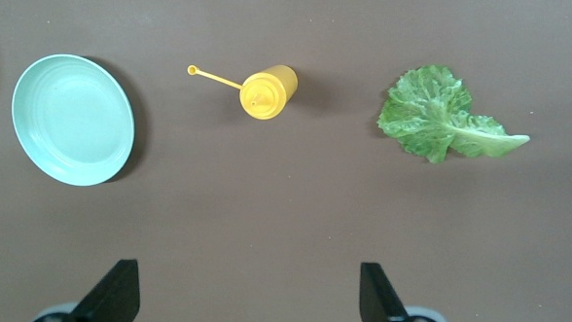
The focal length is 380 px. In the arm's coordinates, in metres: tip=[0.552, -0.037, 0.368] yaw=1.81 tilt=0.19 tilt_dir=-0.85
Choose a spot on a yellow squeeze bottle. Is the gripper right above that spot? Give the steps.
Yellow squeeze bottle: pixel (268, 89)
Going straight down, the gripper lands at: (312, 123)
Offset right in the picture ≈ -0.034 m
Offset up in the picture ≈ 0.060 m
Picture right, in the arm's axes = (cos(yaw), sin(yaw)) = (cos(1.81), sin(1.81)) = (-0.237, 0.972)
Picture up, in the arm's axes = (-sin(yaw), cos(yaw)) = (-0.972, -0.237)
Move = offset right × picture right + offset up × picture up = -0.034 × (-0.237, 0.972) + 0.060 × (-0.972, -0.237) = (-0.050, -0.047) m
Goal = tip + move = (0.552, -0.037) + (-0.050, -0.047) = (0.502, -0.084) m
Length of the move = √((-0.050)² + (-0.047)²) = 0.069 m
Lined up (within 0.02 m)? 0.069 ≥ 0.02, so no
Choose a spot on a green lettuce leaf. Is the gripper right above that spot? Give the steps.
Green lettuce leaf: pixel (425, 115)
Going straight down, the gripper lands at: (312, 123)
Offset right in the picture ≈ 0.145 m
Offset up in the picture ≈ 0.015 m
Picture right, in the arm's axes = (cos(yaw), sin(yaw)) = (cos(1.81), sin(1.81)) = (-0.237, 0.972)
Picture up, in the arm's axes = (-sin(yaw), cos(yaw)) = (-0.972, -0.237)
Move = offset right × picture right + offset up × picture up = 0.145 × (-0.237, 0.972) + 0.015 × (-0.972, -0.237) = (-0.049, 0.137) m
Goal = tip + move = (0.552, -0.037) + (-0.049, 0.137) = (0.503, 0.100) m
Length of the move = √((-0.049)² + 0.137²) = 0.145 m
Lined up (within 0.02 m)? 0.145 ≥ 0.02, so no
